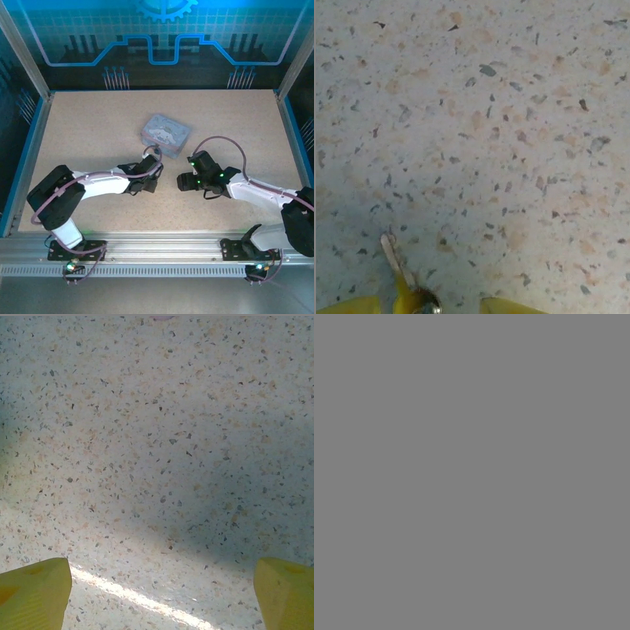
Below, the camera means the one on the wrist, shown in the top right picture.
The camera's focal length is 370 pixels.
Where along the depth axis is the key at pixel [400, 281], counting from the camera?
~10.1 cm.

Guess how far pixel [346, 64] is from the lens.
~10.7 cm.

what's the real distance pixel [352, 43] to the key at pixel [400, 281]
~7.0 cm.

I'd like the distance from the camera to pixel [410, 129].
~10.7 cm.

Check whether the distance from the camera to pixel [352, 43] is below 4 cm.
No.

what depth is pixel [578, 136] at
~11.2 cm.

